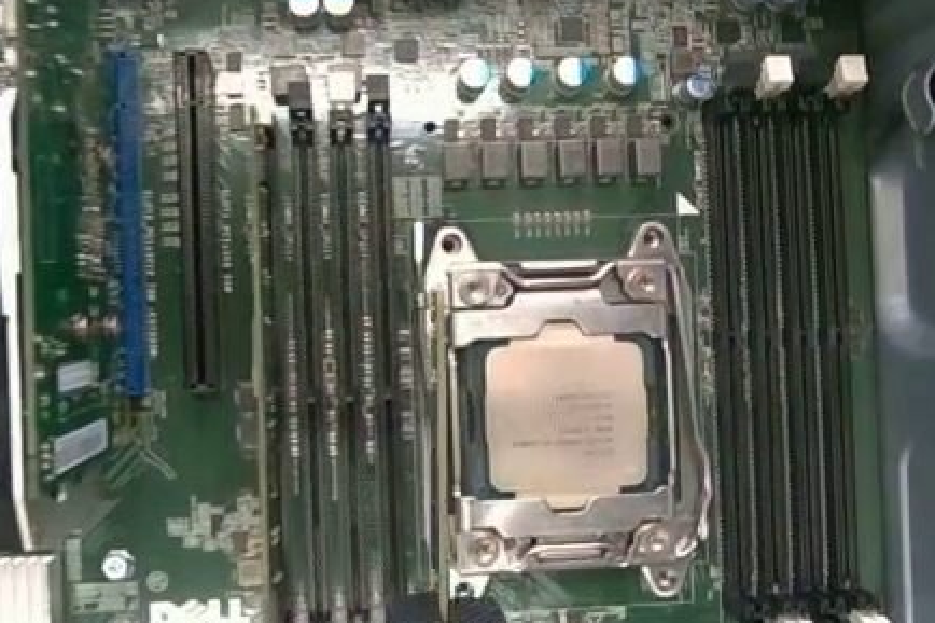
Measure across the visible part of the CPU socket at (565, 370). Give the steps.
Physical size ≈ 8.2 cm
Opposite edges: (563, 261), (570, 567)
Size in the image = √((570 - 563)² + (567 - 261)²) = 306 px
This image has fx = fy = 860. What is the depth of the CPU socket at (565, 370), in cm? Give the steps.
Distance from the camera = focal length × physical size / size in the image = 860 × 8.2 / 306 = 23.0 cm
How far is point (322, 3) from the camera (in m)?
0.233
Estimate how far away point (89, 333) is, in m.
0.191
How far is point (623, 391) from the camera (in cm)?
22.7
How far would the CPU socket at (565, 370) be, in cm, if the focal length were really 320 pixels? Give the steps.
Distance from the camera = focal length × physical size / size in the image = 320 × 8.2 / 306 = 8.6 cm
